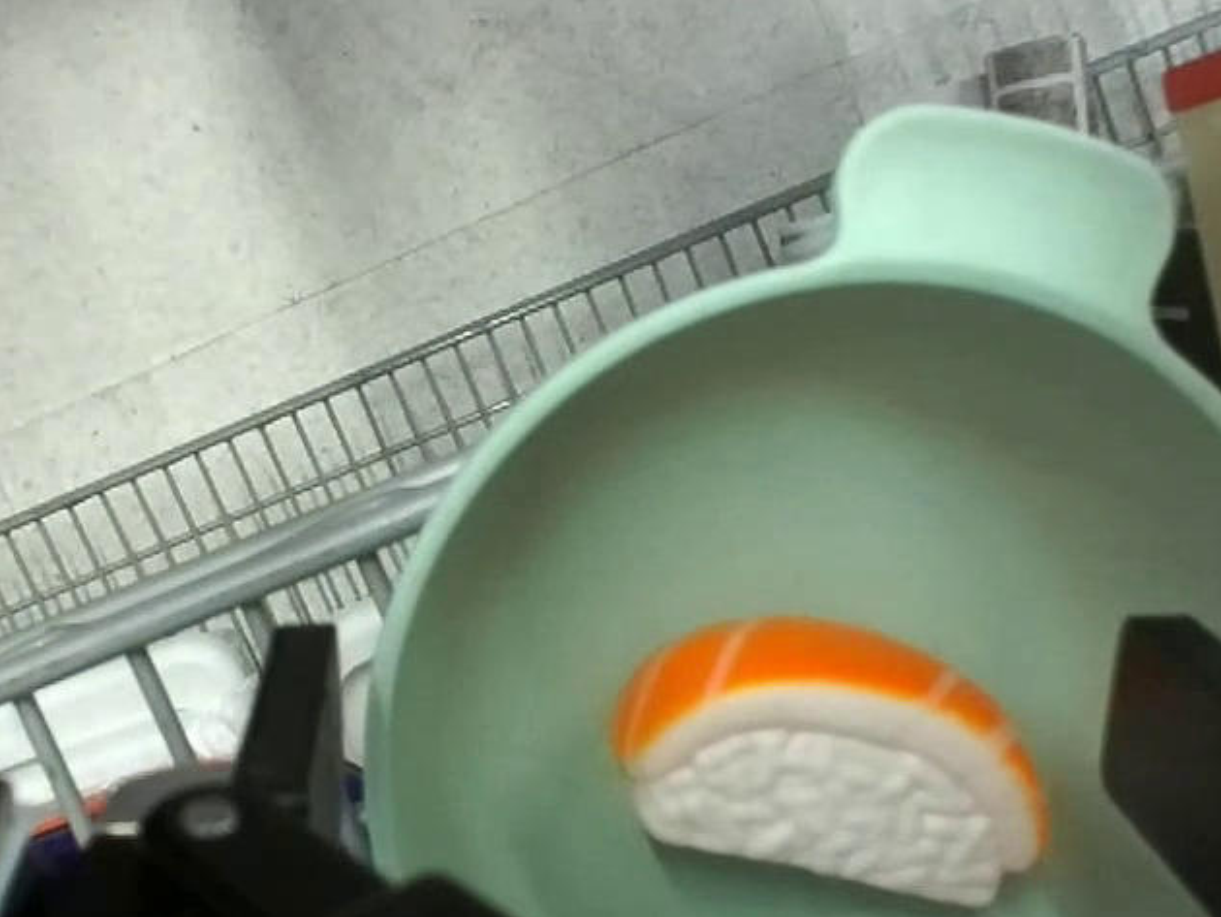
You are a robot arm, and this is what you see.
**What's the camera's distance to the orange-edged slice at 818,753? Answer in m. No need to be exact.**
The camera is 0.19 m from the orange-edged slice at 818,753.

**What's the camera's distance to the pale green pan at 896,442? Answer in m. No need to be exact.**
The camera is 0.18 m from the pale green pan at 896,442.

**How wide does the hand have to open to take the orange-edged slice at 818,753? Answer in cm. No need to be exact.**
About 3 cm.

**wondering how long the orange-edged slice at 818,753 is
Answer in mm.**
I'd put the orange-edged slice at 818,753 at 56 mm.

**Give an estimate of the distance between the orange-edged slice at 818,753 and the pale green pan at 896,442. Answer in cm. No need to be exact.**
The distance is about 4 cm.

